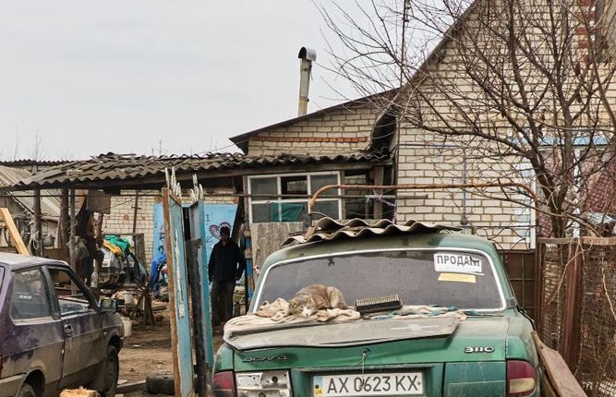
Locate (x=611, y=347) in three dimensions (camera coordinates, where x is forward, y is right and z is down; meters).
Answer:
(7.68, 2.44, 1.20)

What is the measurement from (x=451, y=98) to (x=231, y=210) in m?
16.5

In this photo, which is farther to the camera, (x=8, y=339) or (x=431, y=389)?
(x=8, y=339)

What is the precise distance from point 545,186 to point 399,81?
1.96 metres

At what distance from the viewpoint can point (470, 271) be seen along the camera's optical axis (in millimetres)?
5893

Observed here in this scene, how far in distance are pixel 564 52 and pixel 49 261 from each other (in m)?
5.02

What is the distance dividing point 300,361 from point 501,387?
1032 millimetres

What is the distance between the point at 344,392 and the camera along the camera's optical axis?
16.1 ft

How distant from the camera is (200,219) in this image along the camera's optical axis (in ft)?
32.7

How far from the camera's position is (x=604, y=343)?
25.1 feet

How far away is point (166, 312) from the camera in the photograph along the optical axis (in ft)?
66.5

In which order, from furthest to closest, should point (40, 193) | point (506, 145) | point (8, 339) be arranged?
point (40, 193) > point (506, 145) > point (8, 339)

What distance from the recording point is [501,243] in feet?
47.3

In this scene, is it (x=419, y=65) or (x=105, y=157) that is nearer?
(x=419, y=65)

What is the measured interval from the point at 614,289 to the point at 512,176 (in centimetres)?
421

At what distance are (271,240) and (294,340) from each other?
976 cm

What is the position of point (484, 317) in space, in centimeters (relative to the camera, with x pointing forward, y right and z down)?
(549, 102, 69)

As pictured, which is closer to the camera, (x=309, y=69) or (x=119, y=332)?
(x=119, y=332)

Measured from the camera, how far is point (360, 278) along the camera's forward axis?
5.92 meters

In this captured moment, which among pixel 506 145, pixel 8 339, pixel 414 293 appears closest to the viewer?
pixel 414 293

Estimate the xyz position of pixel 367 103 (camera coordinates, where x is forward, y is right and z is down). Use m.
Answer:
(11.31, 0.70, -1.12)

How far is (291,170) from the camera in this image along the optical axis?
56.0ft

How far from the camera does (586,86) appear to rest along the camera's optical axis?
8.33m
